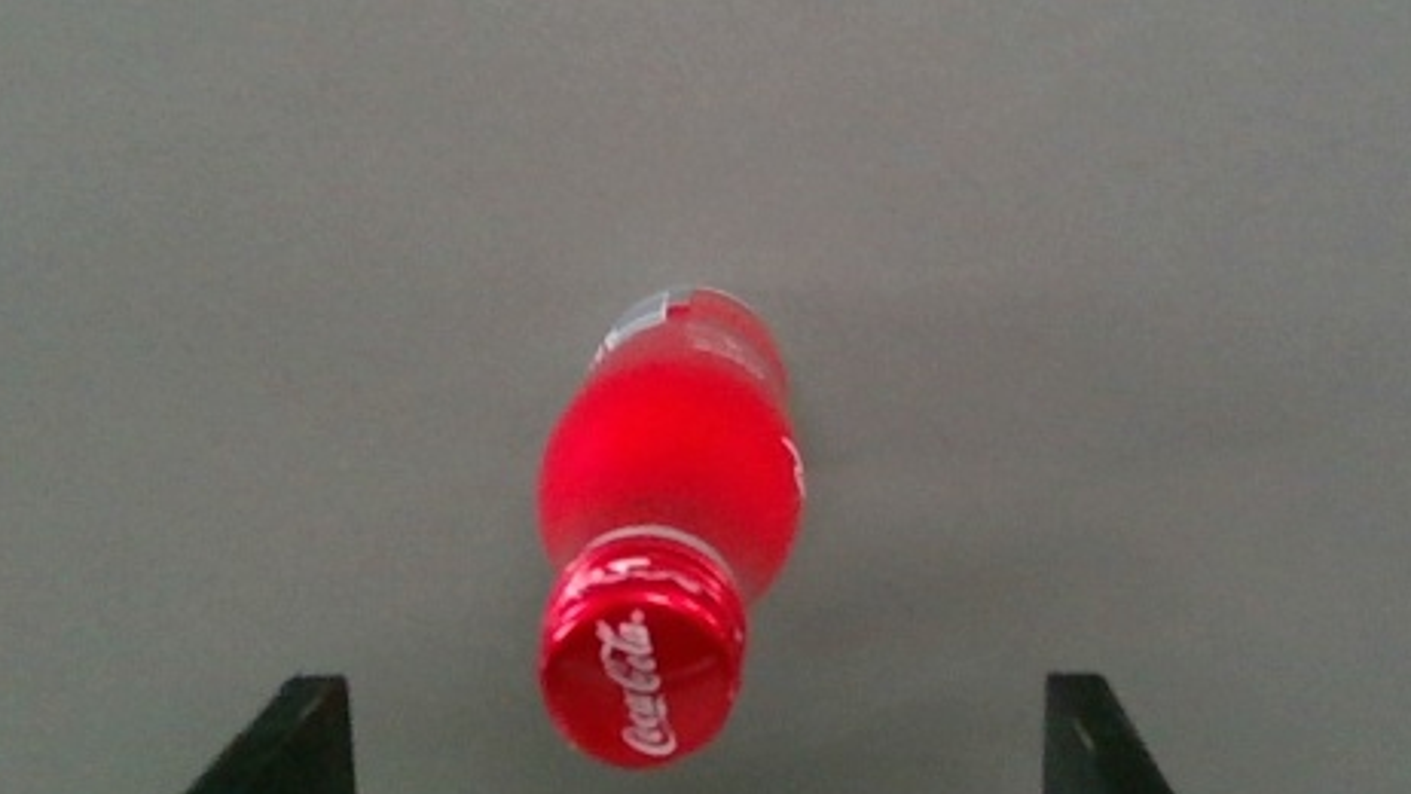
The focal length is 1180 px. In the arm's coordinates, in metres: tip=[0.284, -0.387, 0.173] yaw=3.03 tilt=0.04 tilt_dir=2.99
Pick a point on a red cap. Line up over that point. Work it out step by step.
Red cap: at (645, 612)
Going straight down, the gripper lands at: (685, 695)
Offset right in the picture ≈ -0.005 m
Offset up in the picture ≈ 0.016 m
Picture right, in the arm's axes = (cos(yaw), sin(yaw)) = (cos(3.03), sin(3.03)) = (-0.994, 0.111)
Picture up, in the arm's axes = (-sin(yaw), cos(yaw)) = (-0.111, -0.994)
Move = offset right × picture right + offset up × picture up = -0.005 × (-0.994, 0.111) + 0.016 × (-0.111, -0.994) = (0.003, -0.016) m
New position = tip + move = (0.284, -0.387) + (0.003, -0.016) = (0.287, -0.403) m
Distance to move = √(0.003² + (-0.016)²) = 0.016 m
Lined up before the move (within 0.02 m)? 0.016 < 0.02, so yes
